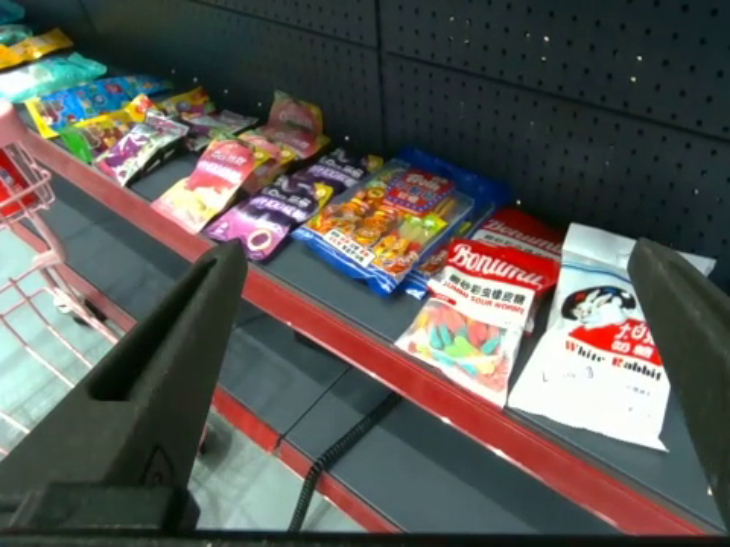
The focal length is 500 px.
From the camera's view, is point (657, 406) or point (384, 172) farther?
point (384, 172)

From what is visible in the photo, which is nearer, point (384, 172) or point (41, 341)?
point (384, 172)

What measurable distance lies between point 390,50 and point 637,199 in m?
0.374

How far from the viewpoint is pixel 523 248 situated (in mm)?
603

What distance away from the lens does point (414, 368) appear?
0.524 meters

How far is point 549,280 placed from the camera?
52.9cm

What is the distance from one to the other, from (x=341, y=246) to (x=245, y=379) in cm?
51.3

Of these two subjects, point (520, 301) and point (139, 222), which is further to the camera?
point (139, 222)

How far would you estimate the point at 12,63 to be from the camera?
3.819 feet

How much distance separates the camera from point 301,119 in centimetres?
86.8

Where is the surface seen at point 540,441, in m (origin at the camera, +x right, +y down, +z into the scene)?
(0.166, 0.158, 0.462)

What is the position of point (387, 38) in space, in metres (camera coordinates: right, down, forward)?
(0.031, -0.313, 0.668)

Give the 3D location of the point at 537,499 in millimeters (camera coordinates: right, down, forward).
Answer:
(281, 367, 797)

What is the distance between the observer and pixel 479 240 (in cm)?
62.8

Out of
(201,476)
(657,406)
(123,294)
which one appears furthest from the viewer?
(123,294)

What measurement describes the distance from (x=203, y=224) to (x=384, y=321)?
31.0cm

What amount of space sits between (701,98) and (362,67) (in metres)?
0.436

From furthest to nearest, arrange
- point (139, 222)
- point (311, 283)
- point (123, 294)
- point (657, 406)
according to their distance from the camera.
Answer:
1. point (123, 294)
2. point (139, 222)
3. point (311, 283)
4. point (657, 406)

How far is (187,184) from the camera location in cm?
76.2

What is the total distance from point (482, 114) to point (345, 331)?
333 millimetres

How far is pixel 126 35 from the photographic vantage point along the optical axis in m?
1.084

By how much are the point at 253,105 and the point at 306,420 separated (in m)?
0.596

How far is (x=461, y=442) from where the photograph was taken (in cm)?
87.1
